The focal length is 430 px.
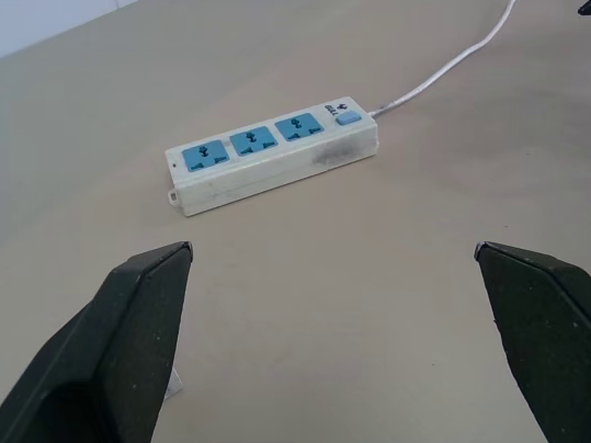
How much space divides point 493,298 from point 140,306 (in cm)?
7.3

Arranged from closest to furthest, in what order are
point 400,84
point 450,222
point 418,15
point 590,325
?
point 590,325 → point 450,222 → point 400,84 → point 418,15

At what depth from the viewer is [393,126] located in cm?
38.9

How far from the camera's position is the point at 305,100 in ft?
1.418

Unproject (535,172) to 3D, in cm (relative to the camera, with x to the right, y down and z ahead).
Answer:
(18.7, -3.8, 33.6)

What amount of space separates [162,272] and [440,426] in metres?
0.187

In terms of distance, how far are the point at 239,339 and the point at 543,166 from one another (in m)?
0.269

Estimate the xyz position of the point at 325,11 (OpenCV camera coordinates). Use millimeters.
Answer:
(41, -289, 594)

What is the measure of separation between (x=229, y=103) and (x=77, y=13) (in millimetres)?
402

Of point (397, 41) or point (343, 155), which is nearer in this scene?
point (343, 155)

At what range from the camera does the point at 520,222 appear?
30.2 centimetres

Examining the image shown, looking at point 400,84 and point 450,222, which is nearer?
point 450,222

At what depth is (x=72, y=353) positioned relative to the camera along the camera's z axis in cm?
6.1

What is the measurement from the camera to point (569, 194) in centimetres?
31.7

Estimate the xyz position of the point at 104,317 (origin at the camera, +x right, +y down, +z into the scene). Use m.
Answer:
(-0.029, 0.015, 0.066)

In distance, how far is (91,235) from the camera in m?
0.326

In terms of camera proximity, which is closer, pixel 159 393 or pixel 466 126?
pixel 159 393

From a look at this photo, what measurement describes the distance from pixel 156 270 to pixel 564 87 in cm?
46.1

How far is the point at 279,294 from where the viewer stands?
10.83 inches

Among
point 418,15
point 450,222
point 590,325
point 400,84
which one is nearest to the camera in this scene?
point 590,325

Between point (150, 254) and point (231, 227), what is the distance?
0.228m

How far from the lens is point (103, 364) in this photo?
0.060 metres

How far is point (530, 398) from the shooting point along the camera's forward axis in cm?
8.1
